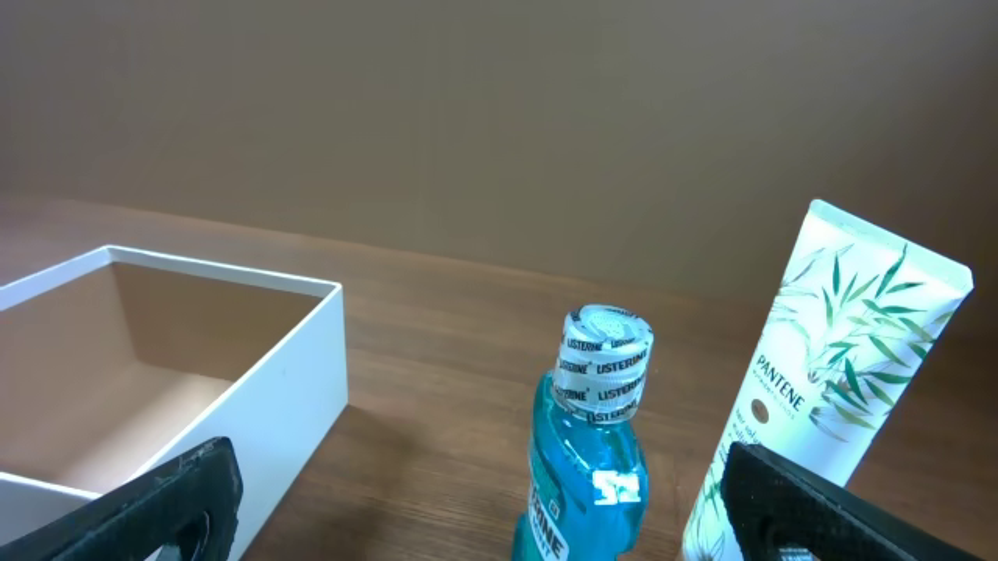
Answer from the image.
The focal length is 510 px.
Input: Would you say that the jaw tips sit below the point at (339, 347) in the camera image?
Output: Yes
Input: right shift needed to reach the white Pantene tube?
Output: Yes
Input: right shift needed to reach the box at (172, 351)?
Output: No
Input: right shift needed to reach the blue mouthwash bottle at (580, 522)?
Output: Yes
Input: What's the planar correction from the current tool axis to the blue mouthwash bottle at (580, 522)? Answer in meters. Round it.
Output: 0.03m right; 0.08m down
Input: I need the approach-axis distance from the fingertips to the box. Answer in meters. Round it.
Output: ~0.26m
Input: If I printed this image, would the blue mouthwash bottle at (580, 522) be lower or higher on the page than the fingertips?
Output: Lower
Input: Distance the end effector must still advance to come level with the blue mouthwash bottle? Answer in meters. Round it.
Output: ~0.05m
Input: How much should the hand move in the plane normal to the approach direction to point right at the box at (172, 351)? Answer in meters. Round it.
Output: 0.25m left; 0.14m down
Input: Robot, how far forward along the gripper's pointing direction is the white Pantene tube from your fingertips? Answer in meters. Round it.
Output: ~0.09m
